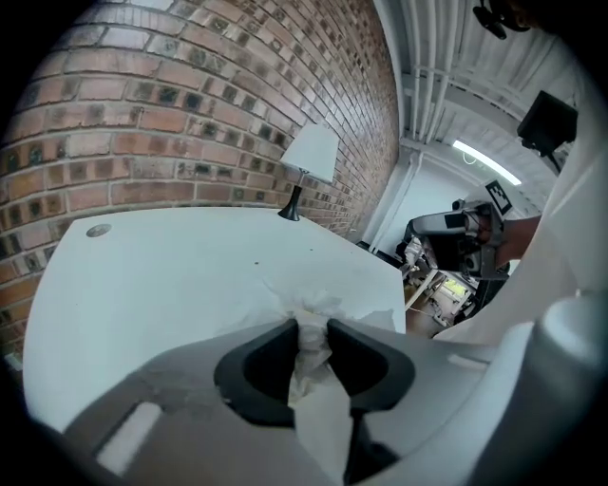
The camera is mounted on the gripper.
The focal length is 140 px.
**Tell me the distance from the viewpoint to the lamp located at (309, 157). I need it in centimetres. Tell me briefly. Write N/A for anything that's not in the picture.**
Roughly 42.6cm from the viewpoint.

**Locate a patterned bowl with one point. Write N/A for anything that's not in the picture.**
N/A

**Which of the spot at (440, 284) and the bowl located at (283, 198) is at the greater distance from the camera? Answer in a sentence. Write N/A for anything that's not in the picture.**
N/A

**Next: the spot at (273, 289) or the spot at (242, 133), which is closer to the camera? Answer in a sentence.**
It looks like the spot at (273, 289) is nearer.

